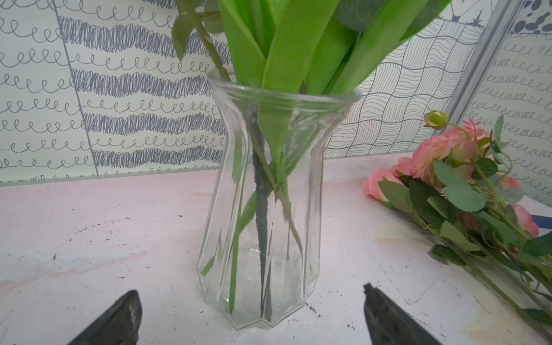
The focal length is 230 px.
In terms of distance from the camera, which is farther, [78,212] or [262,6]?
[78,212]

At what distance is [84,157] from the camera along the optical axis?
12.89 inches

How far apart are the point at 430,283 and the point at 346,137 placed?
32.9cm

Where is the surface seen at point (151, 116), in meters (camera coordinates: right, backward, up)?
(-0.199, -0.342, 0.083)

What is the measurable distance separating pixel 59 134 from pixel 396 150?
2.332ft

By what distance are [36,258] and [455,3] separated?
0.764 metres

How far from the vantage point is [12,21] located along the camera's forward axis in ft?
0.771

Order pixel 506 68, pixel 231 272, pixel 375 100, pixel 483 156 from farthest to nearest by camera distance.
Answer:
pixel 506 68 → pixel 375 100 → pixel 483 156 → pixel 231 272

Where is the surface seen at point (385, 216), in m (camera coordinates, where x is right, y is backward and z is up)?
(0.160, -0.358, -0.061)

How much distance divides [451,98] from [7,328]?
84.5 cm

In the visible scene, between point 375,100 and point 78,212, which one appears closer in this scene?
point 78,212

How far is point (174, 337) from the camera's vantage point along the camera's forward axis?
0.566 ft

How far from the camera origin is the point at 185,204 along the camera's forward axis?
0.304 m

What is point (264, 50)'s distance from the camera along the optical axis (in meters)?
0.100

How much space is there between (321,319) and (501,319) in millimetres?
182

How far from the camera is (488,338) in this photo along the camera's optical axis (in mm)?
226

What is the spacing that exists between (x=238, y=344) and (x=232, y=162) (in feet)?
0.462

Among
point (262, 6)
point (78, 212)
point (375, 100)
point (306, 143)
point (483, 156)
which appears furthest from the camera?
point (375, 100)

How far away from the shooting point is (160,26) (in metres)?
0.298

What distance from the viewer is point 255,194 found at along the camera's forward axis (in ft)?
0.453

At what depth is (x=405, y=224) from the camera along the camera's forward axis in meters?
0.349

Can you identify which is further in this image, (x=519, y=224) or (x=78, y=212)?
(x=519, y=224)

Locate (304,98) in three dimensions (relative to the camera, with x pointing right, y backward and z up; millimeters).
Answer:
(12, -102, 30)
